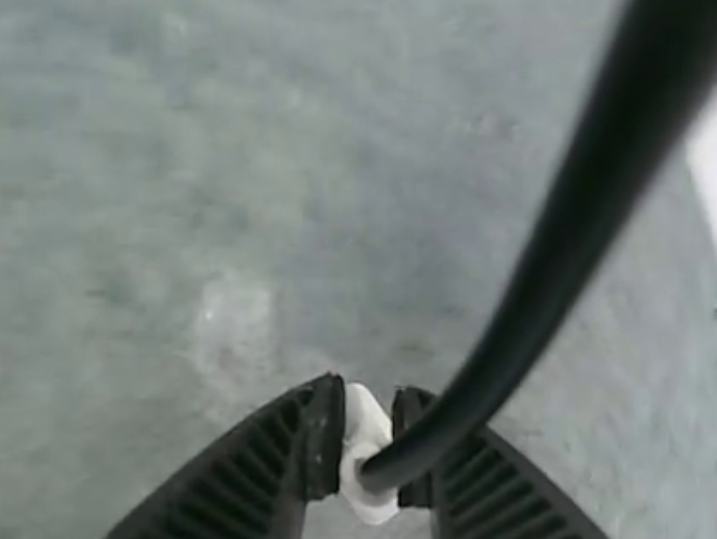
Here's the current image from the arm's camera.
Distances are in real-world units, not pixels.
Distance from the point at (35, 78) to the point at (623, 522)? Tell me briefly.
About 365 mm apart.
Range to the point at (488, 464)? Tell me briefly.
About 107 mm.
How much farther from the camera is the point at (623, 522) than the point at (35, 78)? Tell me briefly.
202 mm.
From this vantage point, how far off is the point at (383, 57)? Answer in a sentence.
I'd estimate 285 mm.
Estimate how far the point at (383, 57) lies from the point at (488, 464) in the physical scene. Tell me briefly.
roughly 207 mm
